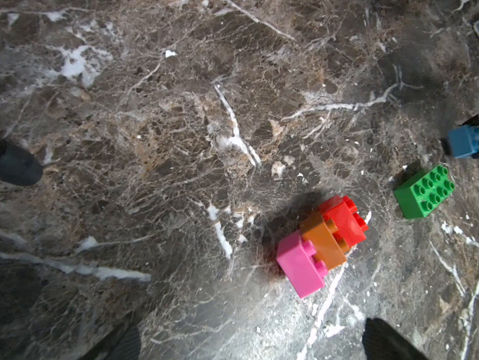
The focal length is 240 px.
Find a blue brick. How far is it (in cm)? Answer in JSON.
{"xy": [467, 142], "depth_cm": 27.7}
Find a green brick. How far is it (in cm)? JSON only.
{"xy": [425, 191], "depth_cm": 23.6}
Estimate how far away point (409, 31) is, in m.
0.326
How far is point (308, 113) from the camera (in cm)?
22.9
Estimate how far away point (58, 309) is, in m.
0.133
